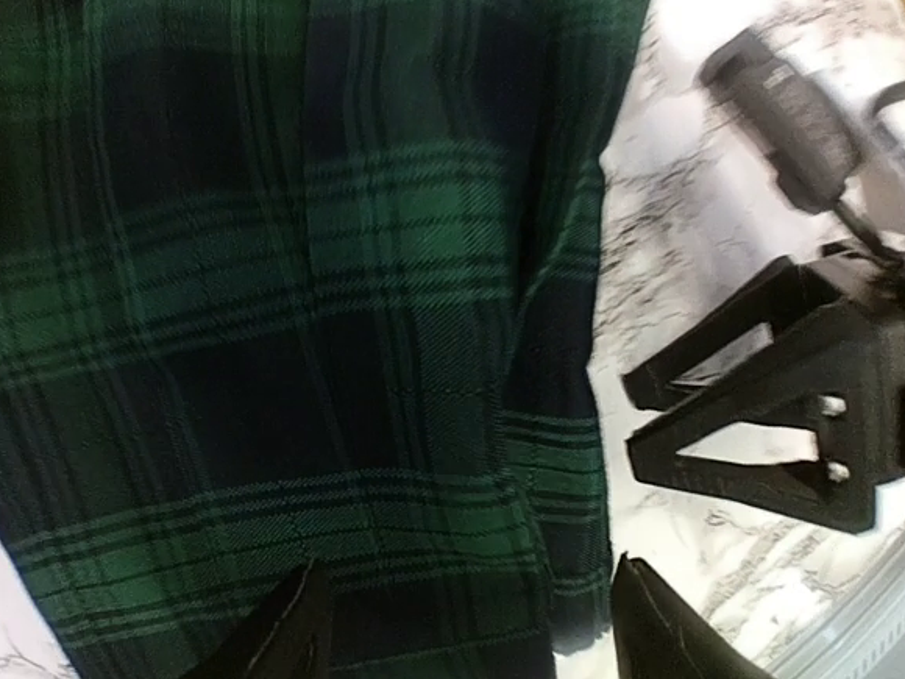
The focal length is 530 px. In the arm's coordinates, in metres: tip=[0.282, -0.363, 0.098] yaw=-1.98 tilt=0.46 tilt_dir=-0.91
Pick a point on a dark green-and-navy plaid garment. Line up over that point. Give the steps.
Dark green-and-navy plaid garment: pixel (281, 180)
Going straight down, the gripper lands at: (433, 504)
Offset right in the image ≈ -0.040 m
Offset up in the image ≈ 0.092 m
Image right, in the arm's axes = (cos(yaw), sin(yaw)) = (cos(-1.98), sin(-1.98)) = (-0.398, -0.917)
Image up, in the arm's axes = (-sin(yaw), cos(yaw)) = (0.917, -0.398)
Move = offset right × image right + offset up × image up = -0.040 × (-0.398, -0.917) + 0.092 × (0.917, -0.398) = (0.100, 0.000) m
Goal = tip + move = (0.282, -0.363) + (0.100, 0.000) = (0.382, -0.363) m
Distance to move = √(0.100² + 0.000²) = 0.100 m
Already lined up (within 0.02 m)? 0.100 ≥ 0.02, so no
